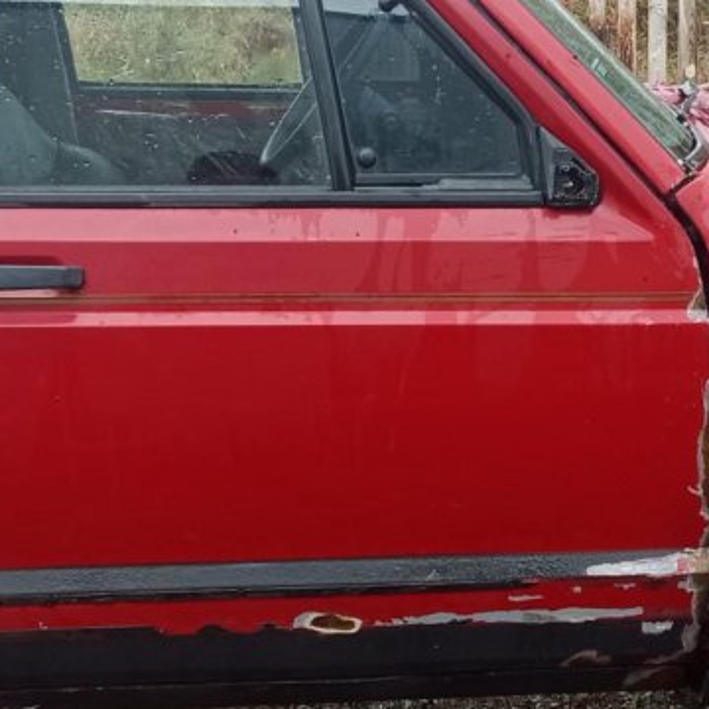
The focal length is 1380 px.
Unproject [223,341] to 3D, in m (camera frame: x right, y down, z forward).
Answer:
(-0.22, -0.02, 2.34)

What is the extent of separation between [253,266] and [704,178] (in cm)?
79

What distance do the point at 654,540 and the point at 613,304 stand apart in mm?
435

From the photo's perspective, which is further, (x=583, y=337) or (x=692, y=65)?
(x=692, y=65)

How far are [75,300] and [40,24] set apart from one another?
50cm

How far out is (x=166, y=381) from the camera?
2.34 meters

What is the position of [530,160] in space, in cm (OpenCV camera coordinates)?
(30, -33, 239)

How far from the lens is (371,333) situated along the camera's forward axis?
7.69 ft

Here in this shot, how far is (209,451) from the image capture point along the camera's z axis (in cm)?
236

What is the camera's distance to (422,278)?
2351mm

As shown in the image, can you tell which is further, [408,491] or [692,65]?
[692,65]

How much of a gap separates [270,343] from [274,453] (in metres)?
0.19

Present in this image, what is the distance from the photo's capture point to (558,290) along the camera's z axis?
2354 mm

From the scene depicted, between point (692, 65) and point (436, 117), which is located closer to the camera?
point (436, 117)

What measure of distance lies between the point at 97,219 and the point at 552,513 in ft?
3.05

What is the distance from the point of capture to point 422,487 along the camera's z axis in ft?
7.86

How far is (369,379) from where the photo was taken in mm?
2354

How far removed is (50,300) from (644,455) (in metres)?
1.05

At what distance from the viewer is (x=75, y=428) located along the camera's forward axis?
2.35 m

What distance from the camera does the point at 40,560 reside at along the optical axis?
240 centimetres

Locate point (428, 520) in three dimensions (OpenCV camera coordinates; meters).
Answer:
(0.13, 0.29, 2.41)
